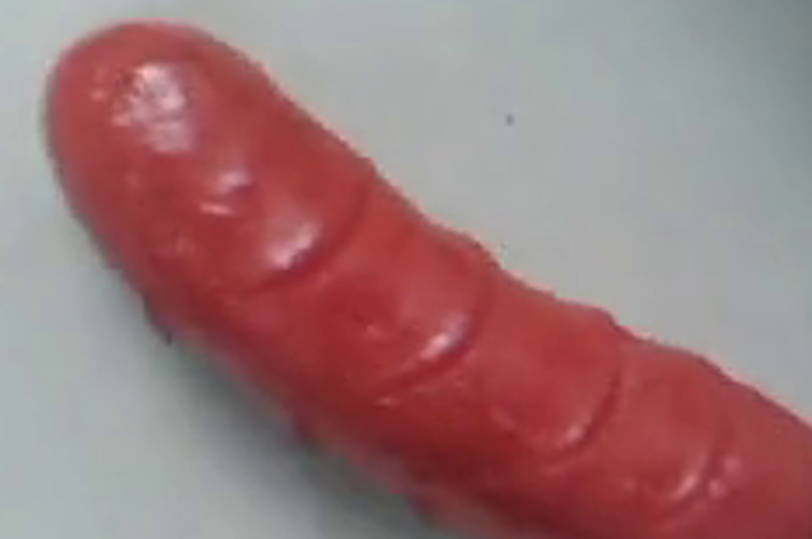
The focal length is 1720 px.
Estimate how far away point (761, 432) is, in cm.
18.3
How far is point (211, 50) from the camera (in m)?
0.188
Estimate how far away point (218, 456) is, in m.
0.200
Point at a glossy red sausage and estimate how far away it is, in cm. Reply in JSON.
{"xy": [596, 449], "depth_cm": 17.8}
